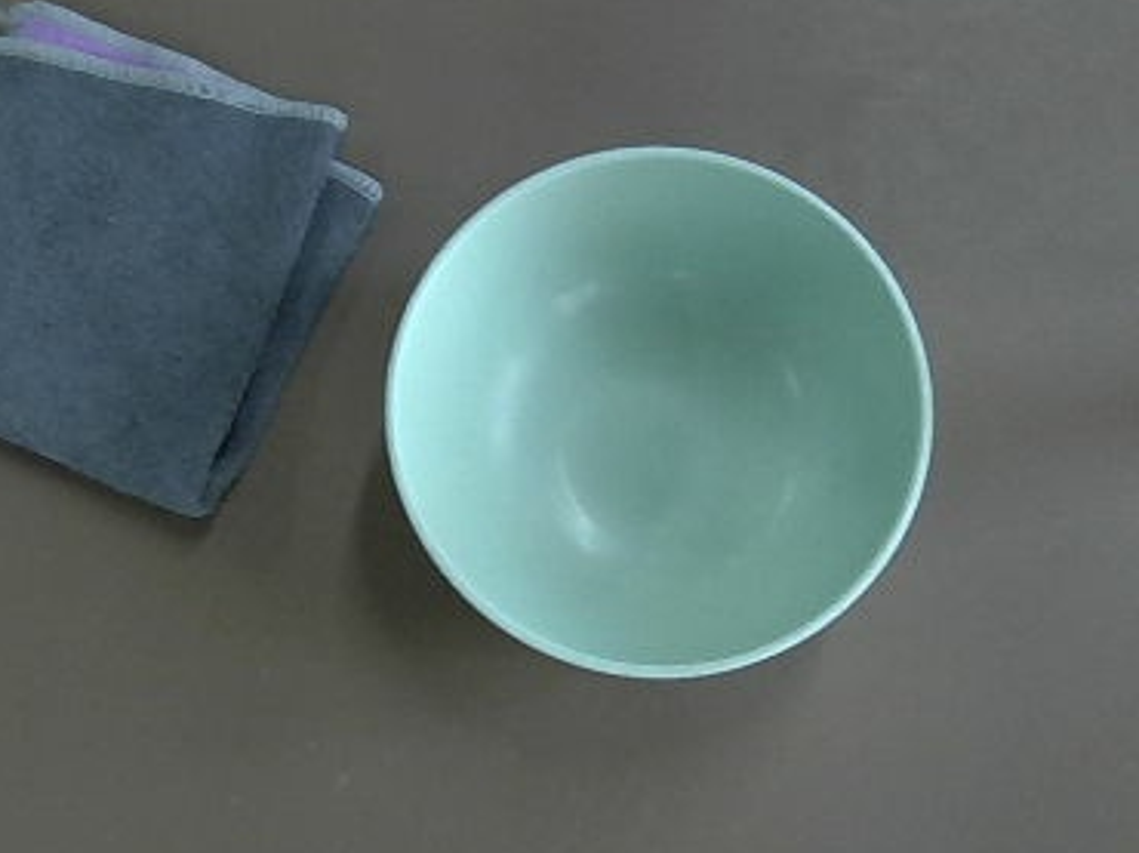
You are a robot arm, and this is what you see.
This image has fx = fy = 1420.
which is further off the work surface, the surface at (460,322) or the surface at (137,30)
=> The surface at (460,322).
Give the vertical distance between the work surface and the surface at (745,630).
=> 3 cm.
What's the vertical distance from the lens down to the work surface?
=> 39 cm.
